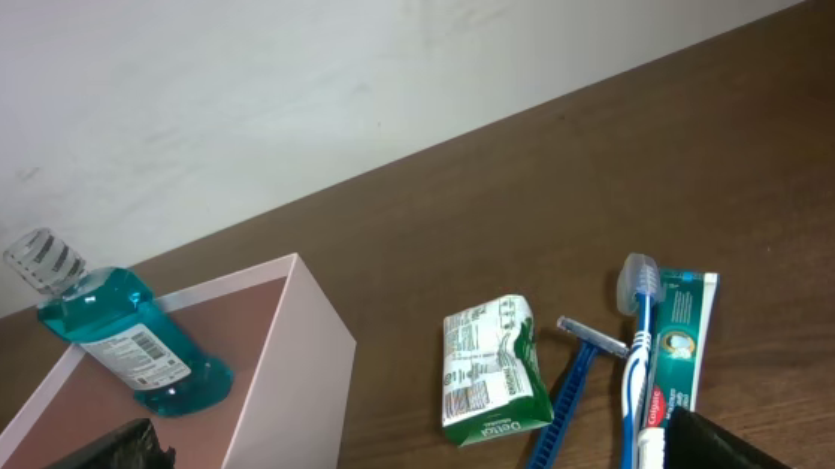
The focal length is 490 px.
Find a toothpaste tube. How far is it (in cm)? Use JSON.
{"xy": [684, 311], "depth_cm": 26.5}
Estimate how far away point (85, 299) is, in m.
0.31
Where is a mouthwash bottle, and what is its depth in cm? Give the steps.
Pixel: (100, 311)
Endpoints: (18, 241), (215, 402)
Size in pixels = √((215 − 18)² + (402 − 241)²) = 254 px
Actual size ≈ 17.3 cm
Distance = focal length × actual size ÷ size in pixels = 490 × 17.3 ÷ 254 = 33.4 cm
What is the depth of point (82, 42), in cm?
54.4
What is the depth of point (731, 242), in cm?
30.6
